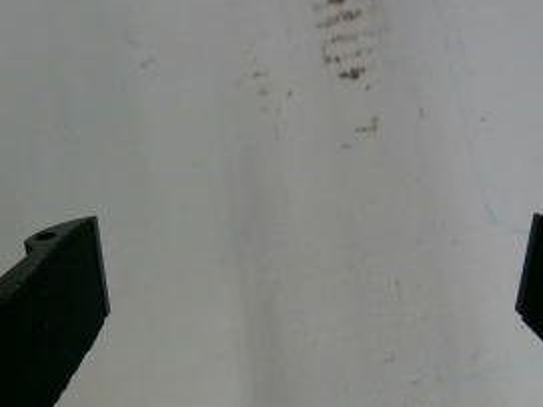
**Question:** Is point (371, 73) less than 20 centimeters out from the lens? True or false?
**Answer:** False.

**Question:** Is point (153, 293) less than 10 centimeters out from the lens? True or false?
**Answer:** False.

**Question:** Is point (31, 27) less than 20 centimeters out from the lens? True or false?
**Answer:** False.

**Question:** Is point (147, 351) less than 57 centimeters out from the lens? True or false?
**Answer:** True.

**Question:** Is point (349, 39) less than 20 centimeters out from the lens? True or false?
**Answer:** False.

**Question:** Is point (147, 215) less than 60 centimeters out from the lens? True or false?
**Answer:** True.

